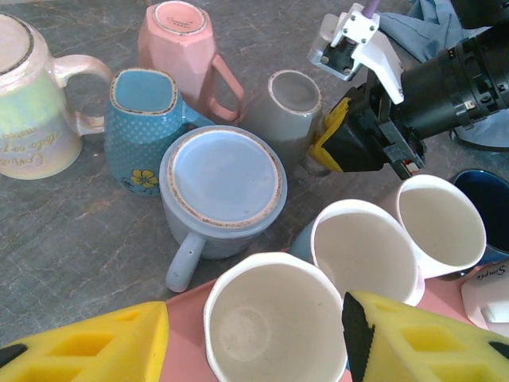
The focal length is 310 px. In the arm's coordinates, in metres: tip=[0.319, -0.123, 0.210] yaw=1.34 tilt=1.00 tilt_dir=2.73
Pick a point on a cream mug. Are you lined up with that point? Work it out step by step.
Cream mug: at (274, 319)
Going straight down, the gripper lands at: (196, 347)
Gap right in the image ≈ 0.060 m
Gap up in the image ≈ 0.019 m
Image right, in the arm's axes = (cos(yaw), sin(yaw)) = (cos(1.34), sin(1.34)) = (0.229, 0.973)
Image up, in the arm's axes = (-sin(yaw), cos(yaw)) = (-0.973, 0.229)
Move = gap right · image right + gap up · image up = 0.060 · (0.229, 0.973) + 0.019 · (-0.973, 0.229) = (-0.005, 0.063) m
Goal = tip + move = (0.319, -0.123) + (-0.005, 0.063) = (0.314, -0.060) m
Length of the move = √((-0.005)² + 0.063²) = 0.063 m
Lined up (within 0.02 m)? 0.063 ≥ 0.02, so no
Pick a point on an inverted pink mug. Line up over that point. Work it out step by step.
Inverted pink mug: at (179, 40)
Going straight down, the gripper lands at: (196, 347)
Gap right in the image ≈ -0.044 m
Gap up in the image ≈ 0.229 m
Image right, in the arm's axes = (cos(yaw), sin(yaw)) = (cos(1.34), sin(1.34)) = (0.229, 0.973)
Image up, in the arm's axes = (-sin(yaw), cos(yaw)) = (-0.973, 0.229)
Move = gap right · image right + gap up · image up = -0.044 · (0.229, 0.973) + 0.229 · (-0.973, 0.229) = (-0.233, 0.010) m
Goal = tip + move = (0.319, -0.123) + (-0.233, 0.010) = (0.086, -0.113) m
Length of the move = √((-0.233)² + 0.010²) = 0.233 m
Lined up already (within 0.02 m)? 0.233 ≥ 0.02, so no
